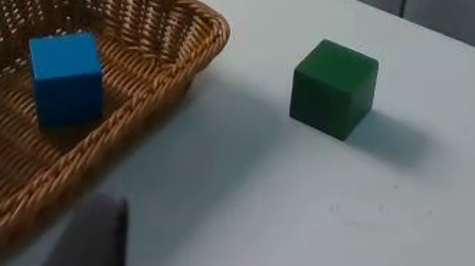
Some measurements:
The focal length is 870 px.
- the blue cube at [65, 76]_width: 5.1 cm
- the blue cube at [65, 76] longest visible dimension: 7.1 cm
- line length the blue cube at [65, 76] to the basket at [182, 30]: 12.5 cm
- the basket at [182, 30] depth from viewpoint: 73.3 cm
